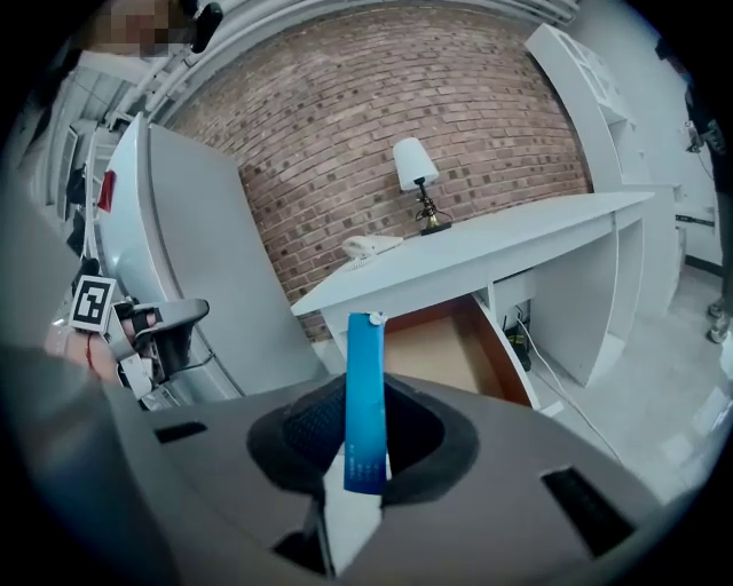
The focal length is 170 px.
Measure the straight-line distance from the slim blue-and-white box near <364, 394> to the drawer near <441, 350>.
~33 cm
From this vantage point, how far off is the drawer near <441, 350>?
~36 cm
Taking point <493, 275> as the reference, how far behind it is point <344, 363> in depth?
~70 cm
Guess how far the slim blue-and-white box near <364, 394> is from the lens.
~9 cm
Let me know the depth of point <267, 199>.
~75 cm
If I'm looking through this camera, how far away is point <449, 373>?
~32 cm
